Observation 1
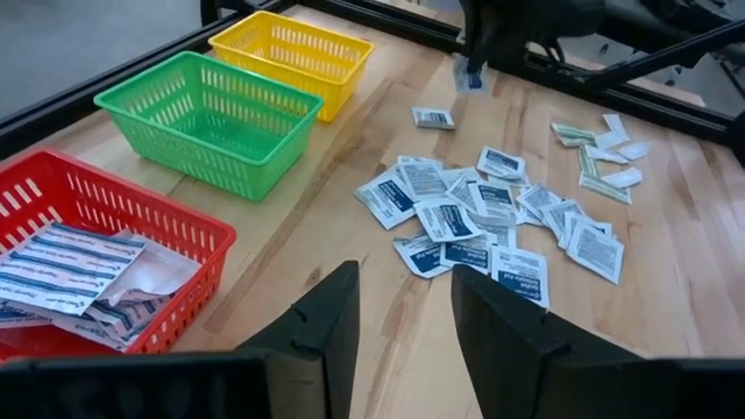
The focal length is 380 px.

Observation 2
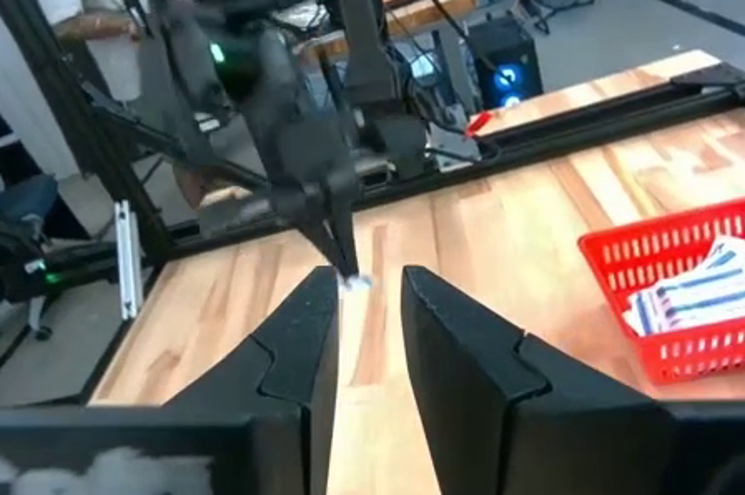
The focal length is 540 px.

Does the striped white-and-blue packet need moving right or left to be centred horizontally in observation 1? right
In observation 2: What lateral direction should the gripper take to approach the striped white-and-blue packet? right
